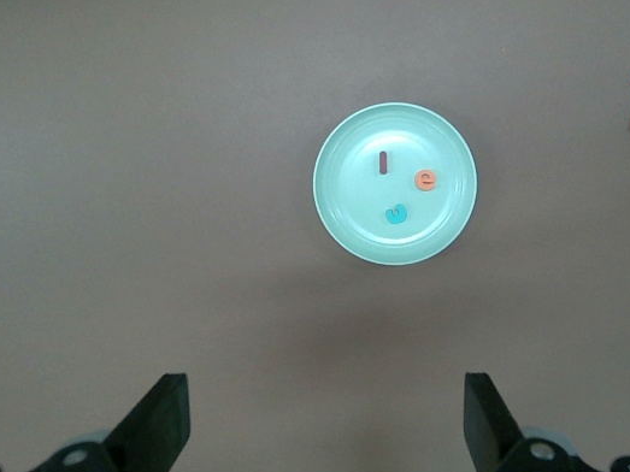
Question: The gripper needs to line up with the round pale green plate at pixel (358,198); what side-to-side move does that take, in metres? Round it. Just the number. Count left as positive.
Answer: -0.01

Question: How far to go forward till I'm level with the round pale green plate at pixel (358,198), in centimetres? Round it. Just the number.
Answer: 43

